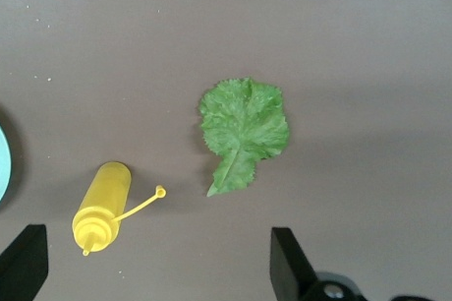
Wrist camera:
If paper is unrolled rightward across the image from beyond both, which of the leaf at [243, 125] or the yellow squeeze bottle at [99, 215] vanishes under it first?

the yellow squeeze bottle

If the image were flipped so that up becomes down, which side of the leaf at [243, 125] would the yellow squeeze bottle at [99, 215] be on, left or right?

left

If the robot must leave behind whichever item appears nearer the top of the photo, which of the leaf at [243, 125] or the yellow squeeze bottle at [99, 215] does it take?

the yellow squeeze bottle

